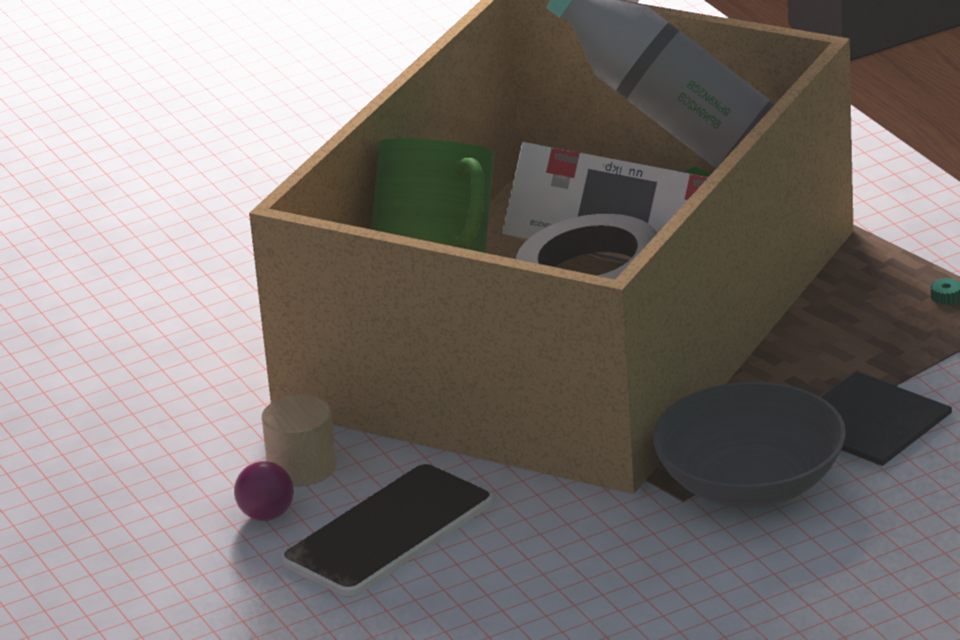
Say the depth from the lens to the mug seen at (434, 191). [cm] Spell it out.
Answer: two hundred eighty-nine centimetres
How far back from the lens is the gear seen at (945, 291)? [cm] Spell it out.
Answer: two hundred ninety-seven centimetres
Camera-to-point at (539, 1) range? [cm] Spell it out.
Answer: three hundred ten centimetres
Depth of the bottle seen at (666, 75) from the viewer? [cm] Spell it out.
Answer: two hundred ninety-four centimetres
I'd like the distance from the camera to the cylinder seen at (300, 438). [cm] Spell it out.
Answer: two hundred eighty centimetres
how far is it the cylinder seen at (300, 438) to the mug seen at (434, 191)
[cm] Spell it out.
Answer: twenty-three centimetres
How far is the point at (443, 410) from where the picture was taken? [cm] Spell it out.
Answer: two hundred eighty-two centimetres
